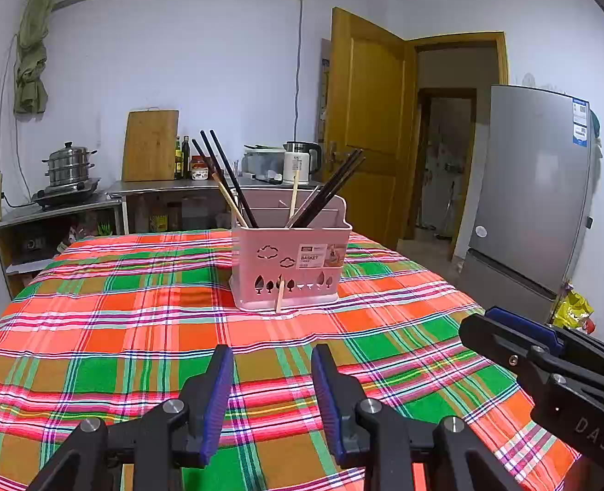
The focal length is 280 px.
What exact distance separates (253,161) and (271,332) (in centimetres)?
151.8

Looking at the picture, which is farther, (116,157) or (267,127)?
(267,127)

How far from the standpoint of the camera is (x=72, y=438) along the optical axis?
0.145 feet

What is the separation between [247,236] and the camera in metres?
0.32

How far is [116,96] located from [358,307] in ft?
5.80

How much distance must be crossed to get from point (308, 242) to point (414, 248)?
314.6 cm

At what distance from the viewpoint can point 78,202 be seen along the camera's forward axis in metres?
0.99

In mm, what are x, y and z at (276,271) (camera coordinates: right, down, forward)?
(-31, 32, 348)

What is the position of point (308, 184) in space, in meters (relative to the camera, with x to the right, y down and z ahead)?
(0.038, -0.343, 1.567)

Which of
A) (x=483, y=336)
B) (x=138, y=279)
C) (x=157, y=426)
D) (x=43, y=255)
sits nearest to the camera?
(x=157, y=426)

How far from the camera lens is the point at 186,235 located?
2.064 feet

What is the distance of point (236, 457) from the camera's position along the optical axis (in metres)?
0.16

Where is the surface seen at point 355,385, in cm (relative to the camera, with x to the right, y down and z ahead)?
(2.0, 4.8, 8.8)

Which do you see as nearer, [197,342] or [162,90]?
[197,342]

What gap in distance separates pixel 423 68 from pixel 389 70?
178.3 cm

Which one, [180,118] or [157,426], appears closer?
[157,426]

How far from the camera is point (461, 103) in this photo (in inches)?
108.64

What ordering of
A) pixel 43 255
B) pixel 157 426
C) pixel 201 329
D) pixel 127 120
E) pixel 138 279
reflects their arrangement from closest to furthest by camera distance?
pixel 157 426 → pixel 201 329 → pixel 138 279 → pixel 43 255 → pixel 127 120

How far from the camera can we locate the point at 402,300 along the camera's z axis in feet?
1.35

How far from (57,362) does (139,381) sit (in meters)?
0.10

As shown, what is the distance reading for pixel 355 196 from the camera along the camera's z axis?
6.225 ft

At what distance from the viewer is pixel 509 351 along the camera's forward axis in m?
0.10

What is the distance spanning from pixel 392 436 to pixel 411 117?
91.52 inches
